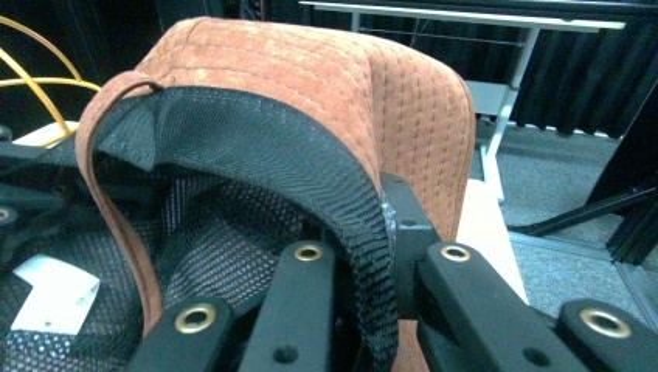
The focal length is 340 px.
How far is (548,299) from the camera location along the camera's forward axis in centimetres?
107.2

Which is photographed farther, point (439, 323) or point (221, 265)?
point (221, 265)

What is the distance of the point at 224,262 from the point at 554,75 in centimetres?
230.5

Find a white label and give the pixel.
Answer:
(55, 298)

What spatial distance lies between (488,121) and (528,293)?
4.151 ft

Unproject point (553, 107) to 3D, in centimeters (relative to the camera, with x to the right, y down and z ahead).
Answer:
(133.9, -46.4, 199.4)

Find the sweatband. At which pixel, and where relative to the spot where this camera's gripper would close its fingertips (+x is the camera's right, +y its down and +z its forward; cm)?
(311,166), offset (-1.3, -1.1, -3.3)

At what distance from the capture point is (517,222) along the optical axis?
1365 mm

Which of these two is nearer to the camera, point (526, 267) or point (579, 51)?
point (526, 267)

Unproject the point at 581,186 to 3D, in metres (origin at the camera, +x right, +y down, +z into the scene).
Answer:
(1.200, 0.006, 1.588)

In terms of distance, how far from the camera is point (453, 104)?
0.154m

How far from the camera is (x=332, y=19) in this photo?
67.49 inches

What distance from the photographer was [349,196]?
0.258 ft

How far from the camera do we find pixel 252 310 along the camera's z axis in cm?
6.6

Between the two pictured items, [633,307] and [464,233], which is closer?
[464,233]

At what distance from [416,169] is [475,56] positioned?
1.965 m

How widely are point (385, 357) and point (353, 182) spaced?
3.9 centimetres

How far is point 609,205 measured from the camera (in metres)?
1.149

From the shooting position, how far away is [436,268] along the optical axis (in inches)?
2.69
